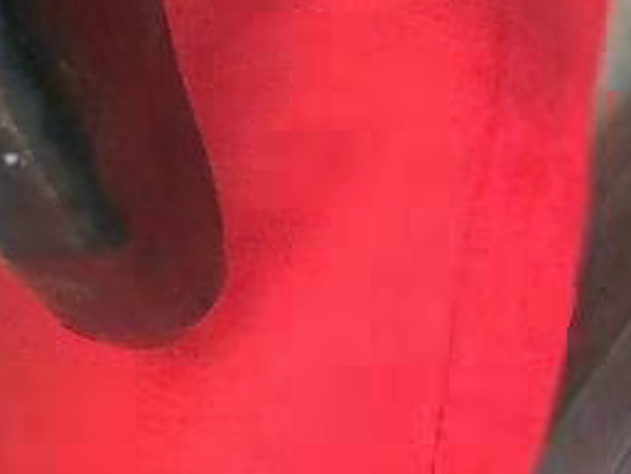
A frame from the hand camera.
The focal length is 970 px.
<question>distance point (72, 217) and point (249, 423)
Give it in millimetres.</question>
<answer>Approximately 56 millimetres.</answer>
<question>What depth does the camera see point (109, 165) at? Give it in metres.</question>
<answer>Approximately 0.071 metres.</answer>
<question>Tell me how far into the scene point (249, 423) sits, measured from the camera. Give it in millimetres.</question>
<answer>Approximately 121 millimetres.</answer>
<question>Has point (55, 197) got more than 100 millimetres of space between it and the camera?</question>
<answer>Nope.</answer>
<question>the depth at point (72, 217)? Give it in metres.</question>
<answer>Approximately 0.072 metres.</answer>
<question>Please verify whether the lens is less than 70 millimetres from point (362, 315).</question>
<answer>Nope.</answer>
